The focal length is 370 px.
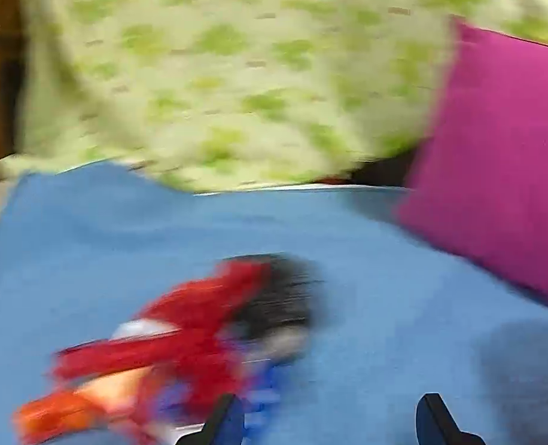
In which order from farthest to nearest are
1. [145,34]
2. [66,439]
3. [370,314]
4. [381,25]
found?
[145,34]
[381,25]
[370,314]
[66,439]

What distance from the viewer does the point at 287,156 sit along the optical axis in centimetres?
86.6

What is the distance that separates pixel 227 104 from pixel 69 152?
436 millimetres

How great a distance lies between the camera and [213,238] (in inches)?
20.70

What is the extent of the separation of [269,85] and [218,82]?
0.128 meters

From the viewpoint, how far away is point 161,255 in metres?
0.489

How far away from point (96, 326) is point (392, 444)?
0.319 m

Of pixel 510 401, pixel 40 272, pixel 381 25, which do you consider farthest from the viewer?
pixel 381 25

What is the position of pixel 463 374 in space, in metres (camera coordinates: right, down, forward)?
(0.178, 0.138, 0.289)

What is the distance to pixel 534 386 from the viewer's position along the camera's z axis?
26.9 centimetres

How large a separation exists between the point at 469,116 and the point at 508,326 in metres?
0.288

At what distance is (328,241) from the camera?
51.8 centimetres

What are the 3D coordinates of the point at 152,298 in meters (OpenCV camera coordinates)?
(-0.141, 0.082, 0.401)

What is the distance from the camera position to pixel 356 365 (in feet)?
0.981

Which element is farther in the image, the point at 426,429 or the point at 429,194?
the point at 429,194

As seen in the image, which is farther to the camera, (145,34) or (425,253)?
(145,34)

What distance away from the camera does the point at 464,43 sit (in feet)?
1.557

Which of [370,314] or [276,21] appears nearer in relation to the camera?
[370,314]

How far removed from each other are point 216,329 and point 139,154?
633 mm

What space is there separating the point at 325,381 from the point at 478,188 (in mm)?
334

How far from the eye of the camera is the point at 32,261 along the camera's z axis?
47.1cm

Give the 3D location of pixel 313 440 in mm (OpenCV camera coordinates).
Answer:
(26, 159, 234)

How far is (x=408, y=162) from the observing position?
0.841m
